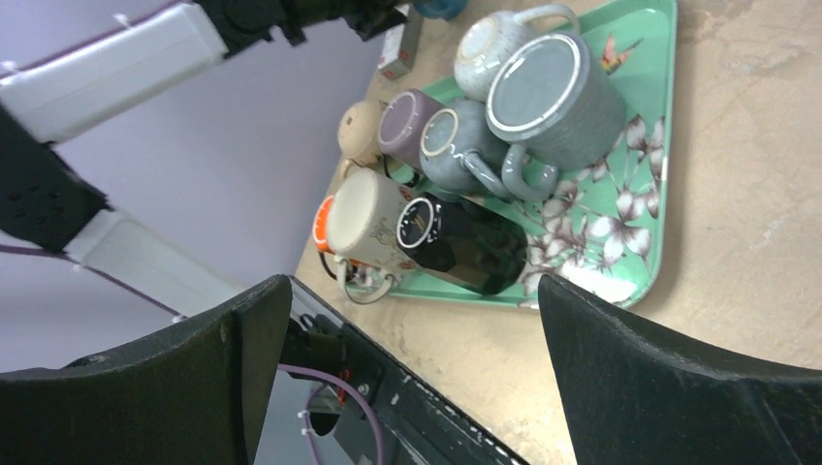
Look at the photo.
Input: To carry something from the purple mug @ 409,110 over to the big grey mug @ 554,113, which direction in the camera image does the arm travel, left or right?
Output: right
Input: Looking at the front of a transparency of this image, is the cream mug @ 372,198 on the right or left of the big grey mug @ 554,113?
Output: left
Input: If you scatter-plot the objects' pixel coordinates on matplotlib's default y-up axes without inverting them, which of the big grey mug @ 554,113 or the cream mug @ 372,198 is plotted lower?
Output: the big grey mug
